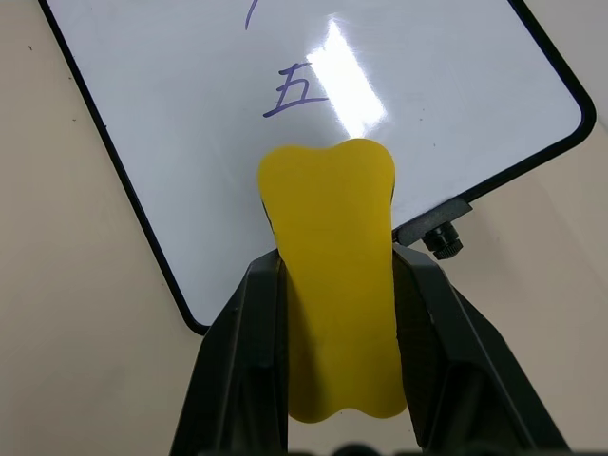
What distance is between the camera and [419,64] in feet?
0.55

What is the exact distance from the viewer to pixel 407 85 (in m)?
0.17

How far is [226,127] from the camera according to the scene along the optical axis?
7.23 inches

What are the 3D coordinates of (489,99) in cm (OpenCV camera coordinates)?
(8.2, -5.5, 16.0)

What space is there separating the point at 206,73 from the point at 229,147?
4.0 cm

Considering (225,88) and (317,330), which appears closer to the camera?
(317,330)

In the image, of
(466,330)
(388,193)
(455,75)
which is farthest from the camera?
(455,75)

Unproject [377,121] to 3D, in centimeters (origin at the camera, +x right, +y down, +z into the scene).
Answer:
(3.5, -4.8, 17.0)

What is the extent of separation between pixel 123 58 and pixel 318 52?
0.339ft

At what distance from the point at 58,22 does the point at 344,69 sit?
159 mm

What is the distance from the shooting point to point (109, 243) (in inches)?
7.42

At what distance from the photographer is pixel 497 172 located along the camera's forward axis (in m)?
0.16

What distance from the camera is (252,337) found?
65 millimetres

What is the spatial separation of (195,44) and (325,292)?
0.521 feet

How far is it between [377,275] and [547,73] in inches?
5.31

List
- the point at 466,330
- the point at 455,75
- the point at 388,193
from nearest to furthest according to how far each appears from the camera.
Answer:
the point at 466,330 < the point at 388,193 < the point at 455,75

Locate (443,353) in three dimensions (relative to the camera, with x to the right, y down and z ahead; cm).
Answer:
(2.4, 2.1, 6.2)

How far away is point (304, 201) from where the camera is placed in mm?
88

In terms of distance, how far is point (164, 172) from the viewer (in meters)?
0.19

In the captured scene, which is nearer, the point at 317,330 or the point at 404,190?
the point at 317,330

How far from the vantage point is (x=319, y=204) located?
0.286 ft

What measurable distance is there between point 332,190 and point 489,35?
12.8 centimetres

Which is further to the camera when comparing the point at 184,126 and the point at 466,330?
the point at 184,126
